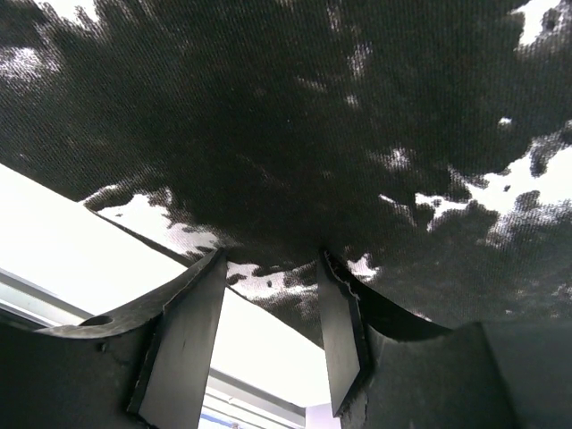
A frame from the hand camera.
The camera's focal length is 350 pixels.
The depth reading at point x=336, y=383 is 4.1 inches.
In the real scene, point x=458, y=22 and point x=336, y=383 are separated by 3.9 inches, point to point.
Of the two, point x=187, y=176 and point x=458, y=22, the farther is point x=187, y=176.
